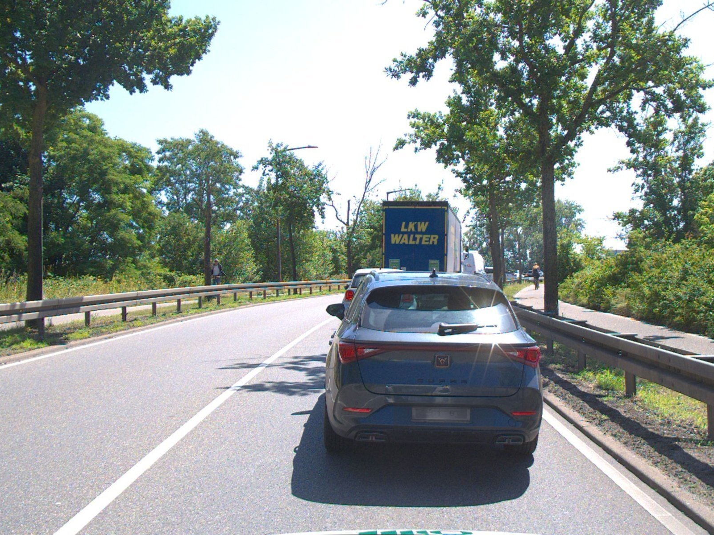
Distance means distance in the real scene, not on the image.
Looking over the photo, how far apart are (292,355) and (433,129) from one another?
1761 centimetres

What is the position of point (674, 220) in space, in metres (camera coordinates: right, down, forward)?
(10.68, -1.53, 23.96)

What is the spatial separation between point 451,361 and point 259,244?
47909 mm

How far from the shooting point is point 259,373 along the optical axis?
401 inches

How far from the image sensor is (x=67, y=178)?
44.0 metres

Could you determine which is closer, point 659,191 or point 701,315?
point 701,315

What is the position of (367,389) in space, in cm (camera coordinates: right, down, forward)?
(7, 82, 508)

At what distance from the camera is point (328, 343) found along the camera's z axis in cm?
1425

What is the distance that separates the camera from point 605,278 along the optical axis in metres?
22.6

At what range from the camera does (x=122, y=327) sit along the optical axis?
16190 mm

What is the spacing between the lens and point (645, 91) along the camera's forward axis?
44.2ft

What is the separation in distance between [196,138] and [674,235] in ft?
163

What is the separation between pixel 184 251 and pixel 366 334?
49.3 m

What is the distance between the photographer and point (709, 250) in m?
16.8

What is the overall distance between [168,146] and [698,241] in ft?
174

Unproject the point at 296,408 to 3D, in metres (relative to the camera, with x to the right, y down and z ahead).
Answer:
(-0.64, 1.44, 7.72)

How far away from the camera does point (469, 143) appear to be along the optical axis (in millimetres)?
24144

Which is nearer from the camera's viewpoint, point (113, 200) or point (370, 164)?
point (113, 200)

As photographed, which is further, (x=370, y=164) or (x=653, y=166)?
(x=370, y=164)

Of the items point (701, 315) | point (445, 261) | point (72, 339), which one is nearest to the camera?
point (72, 339)

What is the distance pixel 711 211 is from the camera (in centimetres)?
1816

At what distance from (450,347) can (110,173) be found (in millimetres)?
39212

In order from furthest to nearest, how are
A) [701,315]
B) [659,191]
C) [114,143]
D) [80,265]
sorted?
[114,143] > [80,265] > [659,191] > [701,315]
